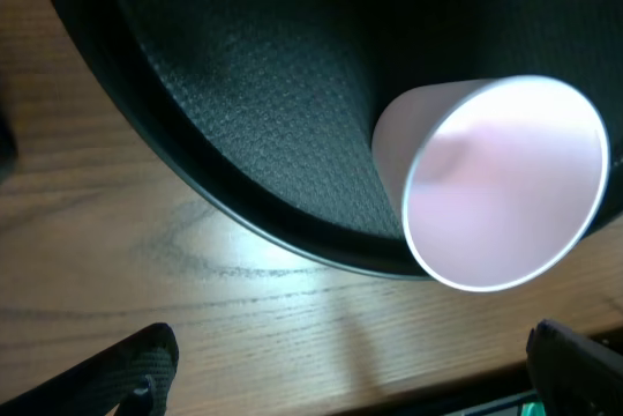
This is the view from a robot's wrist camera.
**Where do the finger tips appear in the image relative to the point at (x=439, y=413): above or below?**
Above

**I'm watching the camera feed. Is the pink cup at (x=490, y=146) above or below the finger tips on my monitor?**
Above

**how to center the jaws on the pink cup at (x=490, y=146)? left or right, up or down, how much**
7 cm right, then 2 cm up

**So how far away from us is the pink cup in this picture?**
Around 18 cm

